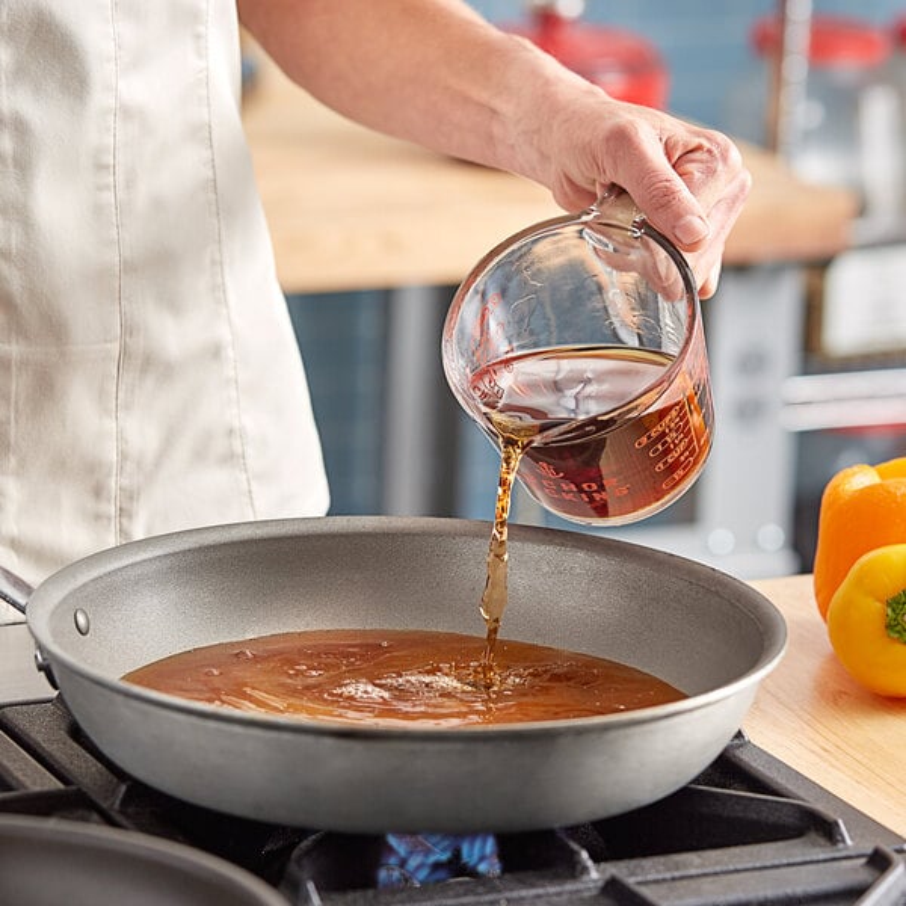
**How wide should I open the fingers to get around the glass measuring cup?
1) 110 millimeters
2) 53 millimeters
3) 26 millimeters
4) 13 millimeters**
1) 110 millimeters

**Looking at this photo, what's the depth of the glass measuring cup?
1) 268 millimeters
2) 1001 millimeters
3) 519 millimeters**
2) 1001 millimeters

